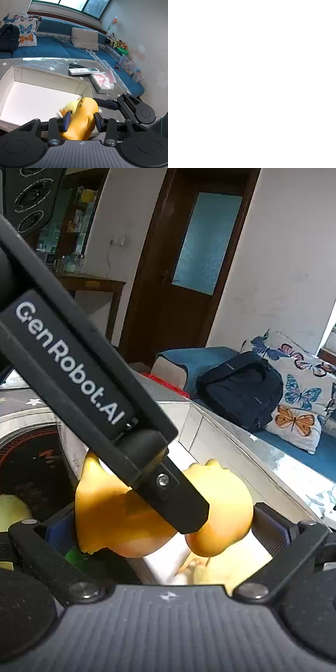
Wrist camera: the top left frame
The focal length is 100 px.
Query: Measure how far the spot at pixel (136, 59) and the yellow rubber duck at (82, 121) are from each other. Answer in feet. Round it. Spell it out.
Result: Seven feet.
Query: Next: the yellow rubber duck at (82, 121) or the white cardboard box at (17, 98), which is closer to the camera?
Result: The yellow rubber duck.
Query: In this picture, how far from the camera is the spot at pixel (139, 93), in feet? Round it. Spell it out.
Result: Five feet.
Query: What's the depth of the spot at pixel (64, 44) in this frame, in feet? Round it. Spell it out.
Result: Five feet.
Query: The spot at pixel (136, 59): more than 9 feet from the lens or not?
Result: No.
